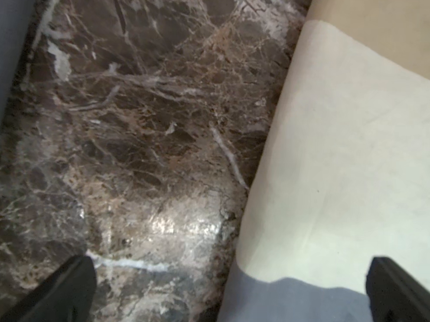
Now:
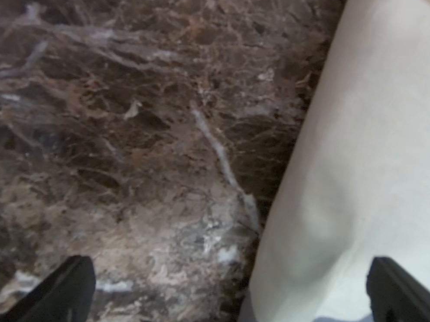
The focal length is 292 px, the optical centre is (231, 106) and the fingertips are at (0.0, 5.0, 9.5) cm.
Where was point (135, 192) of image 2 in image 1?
[171, 189]
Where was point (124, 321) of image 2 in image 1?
[161, 299]
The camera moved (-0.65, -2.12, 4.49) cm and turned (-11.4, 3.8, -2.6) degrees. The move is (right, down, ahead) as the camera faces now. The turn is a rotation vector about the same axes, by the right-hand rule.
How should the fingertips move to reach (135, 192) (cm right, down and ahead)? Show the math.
Match in image 1: (171, 189)
Lens distortion: small
Corrected for the turn = (171, 189) rotated by (11.4, -3.8, 2.6) degrees = (151, 126)
Disparity in y = 126 − 192 = -66 px
Pixels from centre = 126 − 106 = 20 px
Depth = (focal length × move down − pixels from centre × move ahead) ÷ disparity = (292 × (-2.12) − 20 × 4.49) ÷ (-66) = (-619.04 − 89.8) ÷ (-66) = -708.84 ÷ (-66) = 10.7 cm
Right of the camera ≈ -3.5 cm
Down from the camera ≈ 3.0 cm
Offset = (right, down, depth) − fingertips = (-3.5, 3.0, 10.7) − (0.0, 5.0, 9.5) = (-3.5, -2.0, 1.2) cm
Between the fingers? no
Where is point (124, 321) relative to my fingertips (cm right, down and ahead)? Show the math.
Match in image 1: (161, 299)
Lens distortion: small
Corrected for the turn = (161, 299) rotated by (11.4, -3.8, 2.6) degrees = (141, 224)
Disparity in y = 224 − 321 = -97 px
Pixels from centre = 224 − 106 = 118 px
Depth = (focal length × move down − pixels from centre × move ahead) ÷ disparity = (292 × (-2.12) − 118 × 4.49) ÷ (-97) = (-619.04 − 529.82) ÷ (-97) = -1148.86 ÷ (-97) = 11.8 cm
Right of the camera ≈ -4.4 cm
Down from the camera ≈ 8.1 cm
Offset = (right, down, depth) − fingertips = (-4.4, 8.1, 11.8) − (0.0, 5.0, 9.5) = (-4.4, 3.1, 2.3) cm
Between the fingers? no
